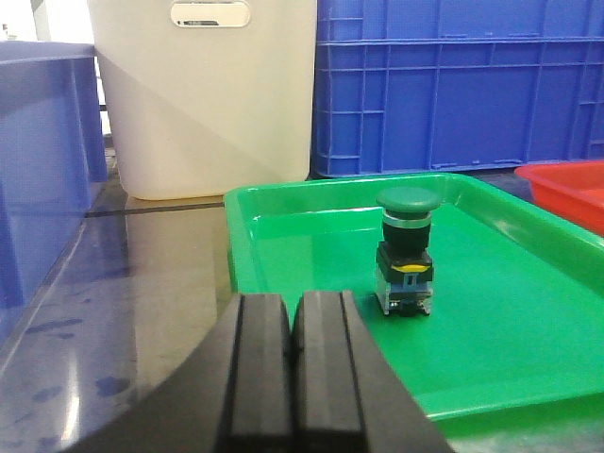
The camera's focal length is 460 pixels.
Looking at this photo, would you say the green tray at (510,311) is nearer to the camera than the blue crate at (43,170)?
Answer:
Yes.
Can you measure the blue crate at (43,170) to the surface at (395,170)?
Answer:
400 mm.
What is the true 3D distance from the surface at (597,105) to the green tray at (510,311)?
Answer:
460 mm.
I need to know if the surface at (48,219) is closer than 230 mm to the camera.
Answer:
No.
The surface at (511,431) and the surface at (272,389): which is further from the camera?
Answer:
The surface at (511,431).
Let me know whether the surface at (217,32) is farther from the camera than 220 mm.
Answer:
Yes.
Check: the surface at (408,316) nearer than 400 mm to camera?
Answer:
Yes.
What's the range from the camera to the surface at (597,105)?
Answer:
616 mm.
